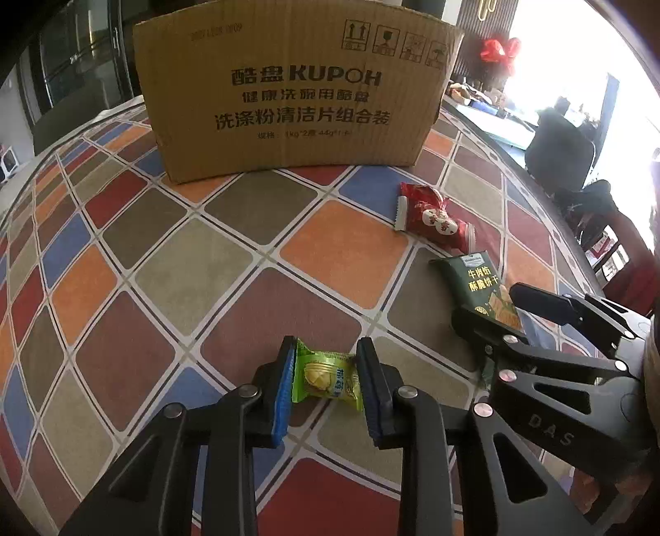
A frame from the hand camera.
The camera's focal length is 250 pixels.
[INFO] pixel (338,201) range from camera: 18.6 centimeters
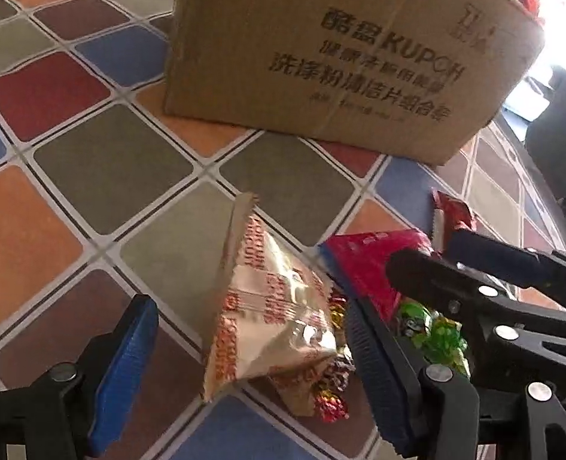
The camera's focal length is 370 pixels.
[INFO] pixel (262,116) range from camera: 21.5 centimeters
